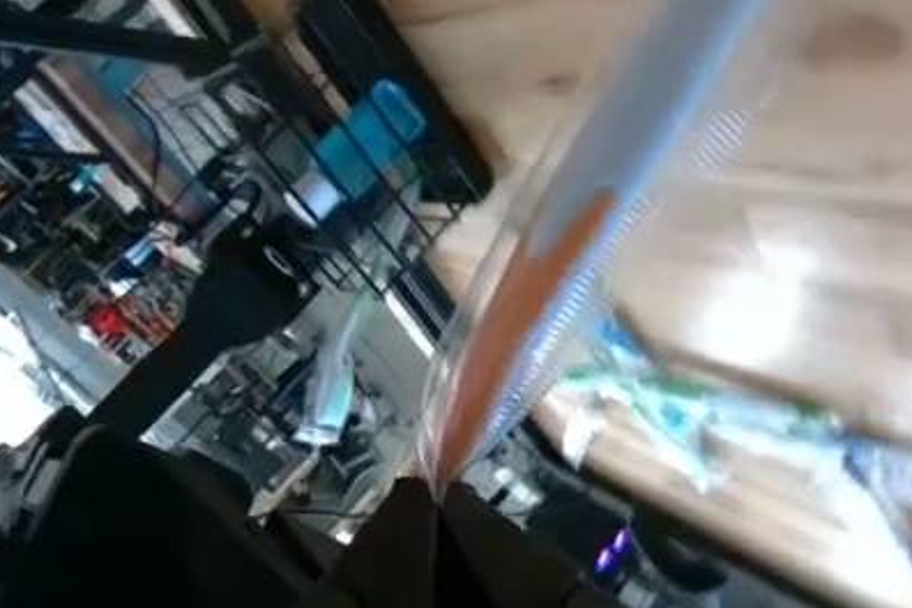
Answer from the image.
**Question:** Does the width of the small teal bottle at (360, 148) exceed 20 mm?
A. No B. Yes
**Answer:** B.

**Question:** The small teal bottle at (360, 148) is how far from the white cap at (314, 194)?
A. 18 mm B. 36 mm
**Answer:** B.

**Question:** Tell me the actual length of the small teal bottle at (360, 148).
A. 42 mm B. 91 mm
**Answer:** B.

